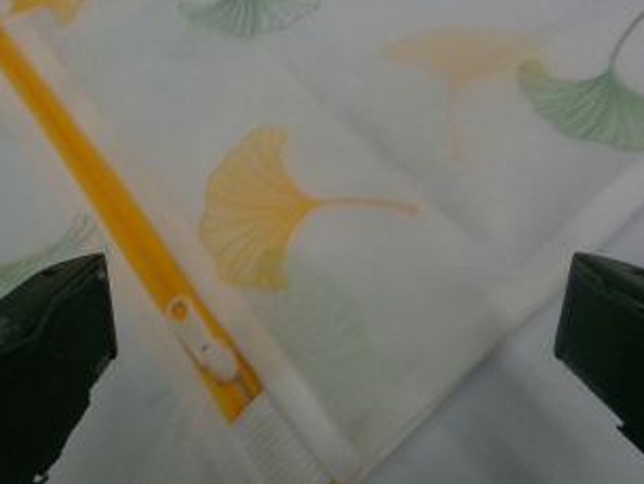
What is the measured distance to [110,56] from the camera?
0.17m

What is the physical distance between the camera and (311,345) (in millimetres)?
121

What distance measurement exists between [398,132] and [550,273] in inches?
2.41

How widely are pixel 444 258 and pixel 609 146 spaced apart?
0.06m

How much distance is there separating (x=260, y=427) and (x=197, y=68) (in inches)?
4.98

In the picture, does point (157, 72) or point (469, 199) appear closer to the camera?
point (469, 199)

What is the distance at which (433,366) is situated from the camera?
120 millimetres

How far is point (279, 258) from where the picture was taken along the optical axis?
0.428 ft

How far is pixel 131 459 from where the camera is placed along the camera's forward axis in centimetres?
10.8

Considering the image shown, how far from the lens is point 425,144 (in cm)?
14.6

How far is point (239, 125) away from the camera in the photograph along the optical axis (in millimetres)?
153

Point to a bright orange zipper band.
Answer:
(110, 214)

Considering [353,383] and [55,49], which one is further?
[55,49]

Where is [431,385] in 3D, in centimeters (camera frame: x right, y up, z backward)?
(2.8, -3.7, -11.9)

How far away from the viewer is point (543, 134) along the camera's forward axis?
145 millimetres

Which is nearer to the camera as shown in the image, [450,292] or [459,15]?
[450,292]

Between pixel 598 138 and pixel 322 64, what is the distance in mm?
92

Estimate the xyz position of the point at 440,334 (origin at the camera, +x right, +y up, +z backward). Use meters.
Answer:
(0.031, -0.024, -0.123)
